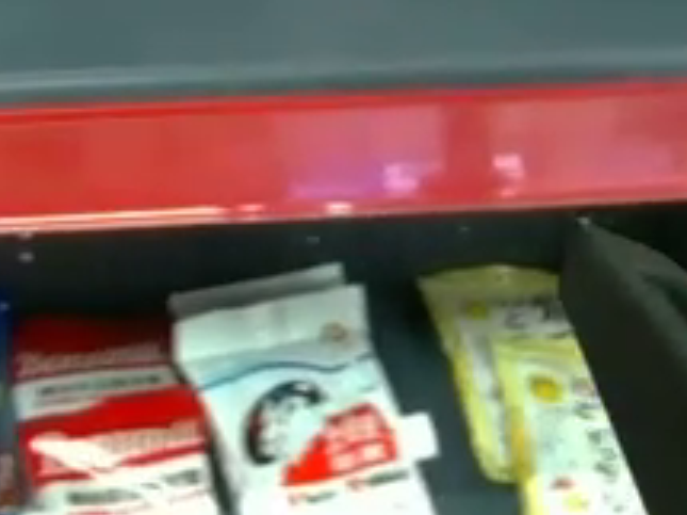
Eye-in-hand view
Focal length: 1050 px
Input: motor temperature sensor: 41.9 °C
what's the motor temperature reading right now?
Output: 41.9 °c
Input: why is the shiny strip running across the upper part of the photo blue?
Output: it isn't blue, that strip is red.
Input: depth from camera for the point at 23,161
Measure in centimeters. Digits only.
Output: 31.9
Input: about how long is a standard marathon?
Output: about 42 kilometers
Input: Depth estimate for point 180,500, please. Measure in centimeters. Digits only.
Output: 65.6
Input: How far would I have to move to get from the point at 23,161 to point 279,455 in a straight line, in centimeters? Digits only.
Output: 40.8
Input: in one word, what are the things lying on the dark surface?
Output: packages
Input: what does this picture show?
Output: a blurry view of several colorful packages sitting on a dark surface below a shiny red strip.
